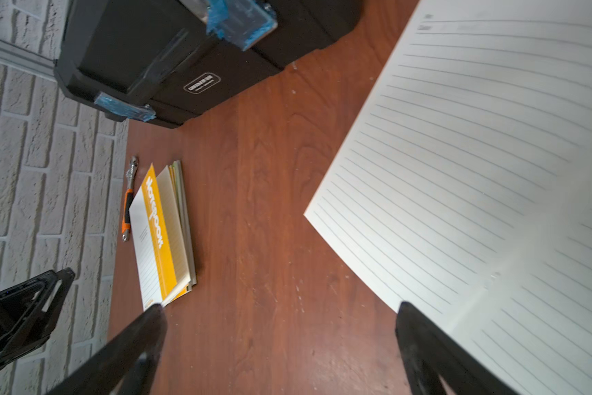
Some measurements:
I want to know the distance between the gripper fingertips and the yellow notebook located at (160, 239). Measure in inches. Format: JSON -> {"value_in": 13.8}
